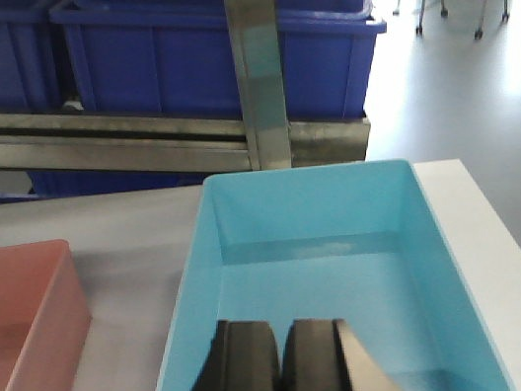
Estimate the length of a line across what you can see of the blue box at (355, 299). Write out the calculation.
True size ≈ 24.3 cm
Edge pixels: (179, 289), (473, 307)
Size in pixels = √((473 − 179)² + (307 − 289)²) = 295 px
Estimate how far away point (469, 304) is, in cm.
38.3
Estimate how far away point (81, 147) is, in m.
0.738
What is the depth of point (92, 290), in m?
0.587
